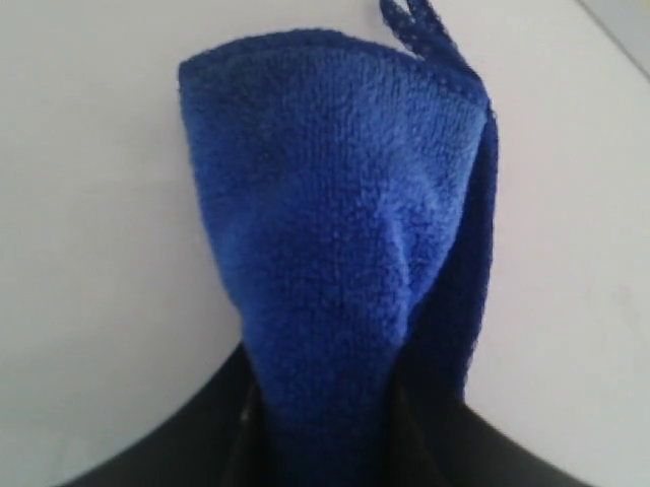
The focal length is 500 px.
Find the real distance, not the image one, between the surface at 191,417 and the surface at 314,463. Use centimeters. Roughly 2.6 centimeters.
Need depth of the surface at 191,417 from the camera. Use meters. 0.072 meters from the camera.
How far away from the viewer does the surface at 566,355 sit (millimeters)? Close to 156 millimeters.
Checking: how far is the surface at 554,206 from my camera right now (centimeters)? Looks like 15.3 centimeters.
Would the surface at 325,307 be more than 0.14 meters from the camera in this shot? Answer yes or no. no
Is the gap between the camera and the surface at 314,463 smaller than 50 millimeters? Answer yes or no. no
